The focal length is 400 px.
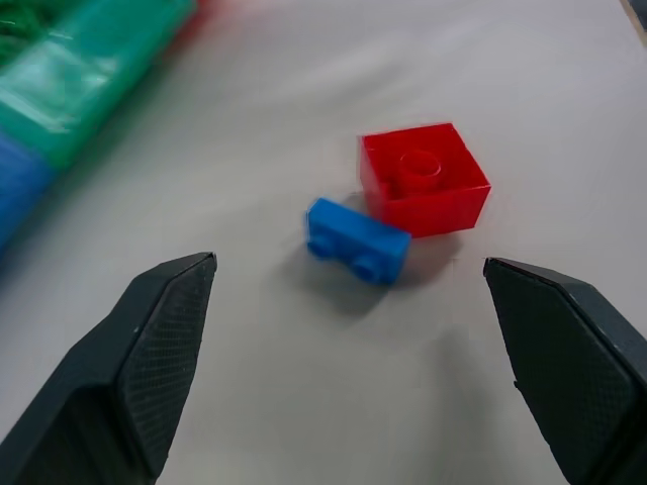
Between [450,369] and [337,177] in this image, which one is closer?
[450,369]

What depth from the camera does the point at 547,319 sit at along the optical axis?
0.074 metres

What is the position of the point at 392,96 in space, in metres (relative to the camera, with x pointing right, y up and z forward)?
(0.031, 0.066, 0.177)

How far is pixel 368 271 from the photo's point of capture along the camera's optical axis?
0.122m

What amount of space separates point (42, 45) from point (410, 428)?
0.176 metres

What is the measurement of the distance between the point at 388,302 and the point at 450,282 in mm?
20

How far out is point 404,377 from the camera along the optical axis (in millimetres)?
104

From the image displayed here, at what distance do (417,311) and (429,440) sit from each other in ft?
0.117

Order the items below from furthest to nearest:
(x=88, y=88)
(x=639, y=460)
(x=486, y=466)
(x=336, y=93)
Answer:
(x=336, y=93), (x=88, y=88), (x=486, y=466), (x=639, y=460)

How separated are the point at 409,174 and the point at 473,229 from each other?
0.096ft

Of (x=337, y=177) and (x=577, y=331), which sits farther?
(x=337, y=177)

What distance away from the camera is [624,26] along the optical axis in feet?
0.649

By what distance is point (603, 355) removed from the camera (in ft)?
0.202

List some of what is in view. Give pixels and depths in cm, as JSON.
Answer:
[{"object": "blue block", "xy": [358, 238], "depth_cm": 11.9}]

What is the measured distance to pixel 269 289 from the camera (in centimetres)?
12.5

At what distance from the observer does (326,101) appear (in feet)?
0.587

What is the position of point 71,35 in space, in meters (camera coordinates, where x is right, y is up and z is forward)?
(-0.096, 0.080, 0.149)

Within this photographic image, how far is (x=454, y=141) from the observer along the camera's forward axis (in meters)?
0.130
